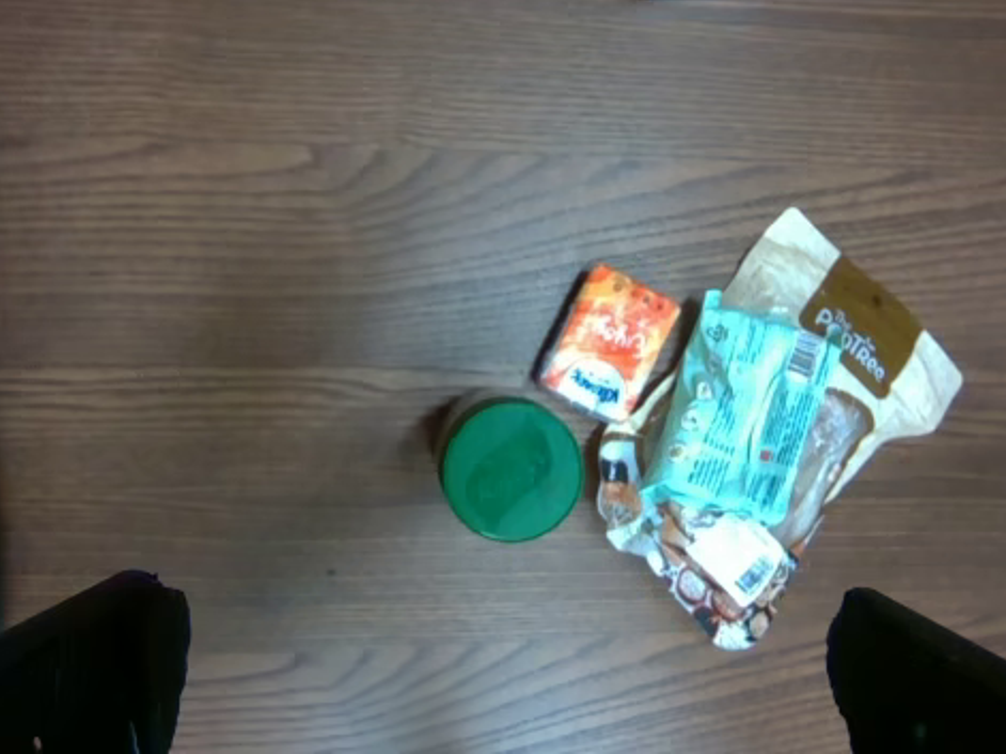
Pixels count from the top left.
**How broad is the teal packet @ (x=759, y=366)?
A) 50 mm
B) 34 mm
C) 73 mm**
C

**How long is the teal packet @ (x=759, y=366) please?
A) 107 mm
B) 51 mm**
A

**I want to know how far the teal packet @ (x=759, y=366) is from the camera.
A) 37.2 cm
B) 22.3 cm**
A

